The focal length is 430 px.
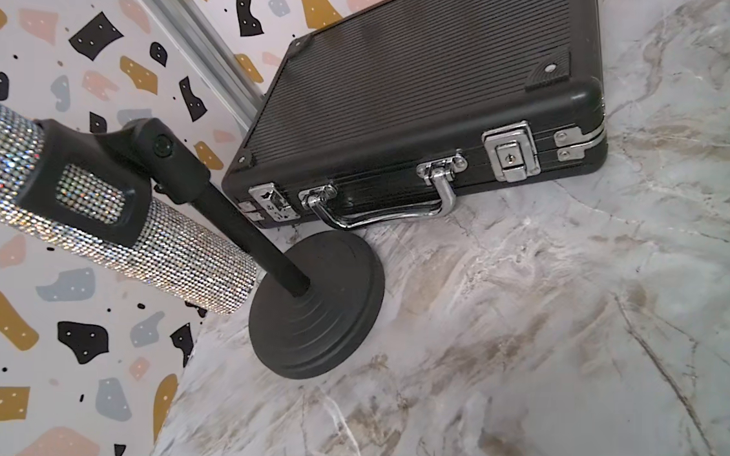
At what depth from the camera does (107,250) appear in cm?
19.4

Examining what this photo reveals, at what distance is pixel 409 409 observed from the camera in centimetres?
24.0

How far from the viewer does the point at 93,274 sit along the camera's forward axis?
373mm

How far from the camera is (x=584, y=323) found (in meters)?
0.221

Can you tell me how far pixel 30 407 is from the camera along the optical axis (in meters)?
0.331

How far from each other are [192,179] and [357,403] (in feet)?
0.499

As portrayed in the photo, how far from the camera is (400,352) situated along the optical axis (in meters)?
0.265

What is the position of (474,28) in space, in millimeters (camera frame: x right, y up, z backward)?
(80, 135, -323)

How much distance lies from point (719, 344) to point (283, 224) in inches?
12.52

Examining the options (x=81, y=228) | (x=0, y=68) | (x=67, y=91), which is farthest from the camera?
(x=67, y=91)

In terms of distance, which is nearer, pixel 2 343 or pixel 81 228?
pixel 81 228

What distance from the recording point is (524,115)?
0.250 m

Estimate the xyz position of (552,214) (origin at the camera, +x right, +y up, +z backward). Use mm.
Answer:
(118, 7, -269)

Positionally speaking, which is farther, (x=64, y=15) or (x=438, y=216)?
(x=64, y=15)

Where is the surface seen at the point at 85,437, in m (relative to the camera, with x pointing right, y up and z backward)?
(-0.227, -0.161, -0.353)

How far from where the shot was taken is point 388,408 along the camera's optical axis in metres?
0.248

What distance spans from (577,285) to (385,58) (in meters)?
0.223

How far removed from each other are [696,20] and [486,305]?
0.242m

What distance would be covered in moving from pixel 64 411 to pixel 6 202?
0.256 metres

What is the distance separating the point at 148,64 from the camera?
0.456 metres

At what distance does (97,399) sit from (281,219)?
0.207 metres

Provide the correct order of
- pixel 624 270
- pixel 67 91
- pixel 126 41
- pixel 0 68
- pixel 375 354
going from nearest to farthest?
1. pixel 624 270
2. pixel 375 354
3. pixel 0 68
4. pixel 67 91
5. pixel 126 41

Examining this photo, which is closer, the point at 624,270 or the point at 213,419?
the point at 624,270
